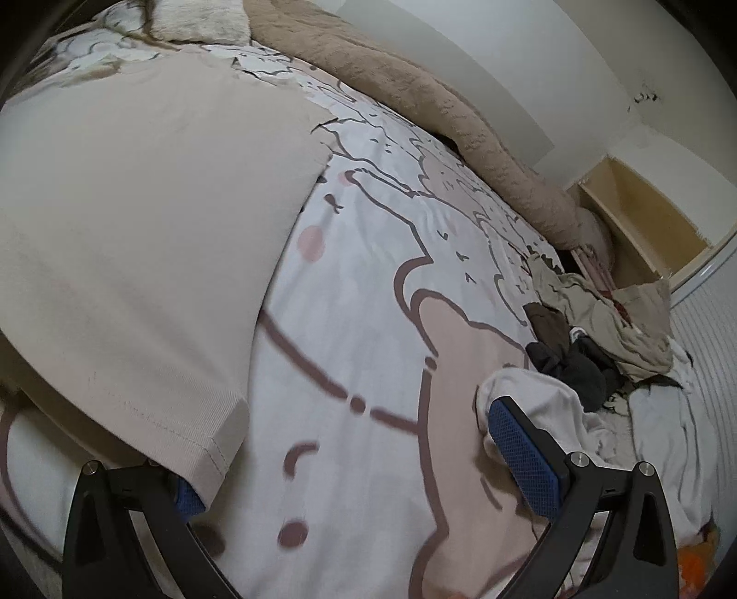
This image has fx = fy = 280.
Do you have the beige shirt in sight?
Answer:
yes
Depth to the spot at (472, 460), please. Give it in cm. Just the number.
Answer:
19.9
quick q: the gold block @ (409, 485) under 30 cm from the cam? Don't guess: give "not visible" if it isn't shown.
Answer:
not visible
Need depth of the spot at (294, 379) from the camera. Give it in cm. Just the number.
Answer:
16.3
Point to a white garment. Don't guess: give "not visible" if it isn't shown.
Answer:
(552, 406)
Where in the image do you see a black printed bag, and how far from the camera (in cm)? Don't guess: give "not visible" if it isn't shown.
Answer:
not visible
